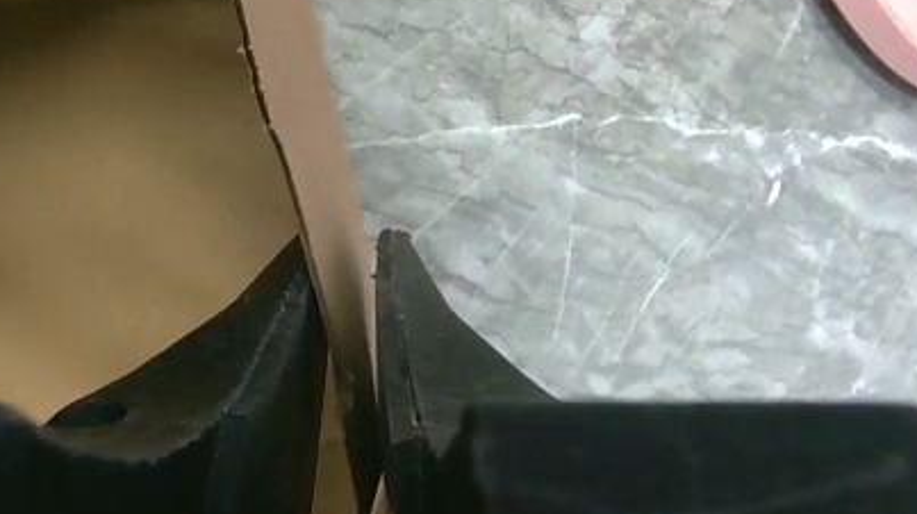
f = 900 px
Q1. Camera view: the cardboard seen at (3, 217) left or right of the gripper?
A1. left

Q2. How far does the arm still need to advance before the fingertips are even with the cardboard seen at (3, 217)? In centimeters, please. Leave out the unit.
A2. 2.7

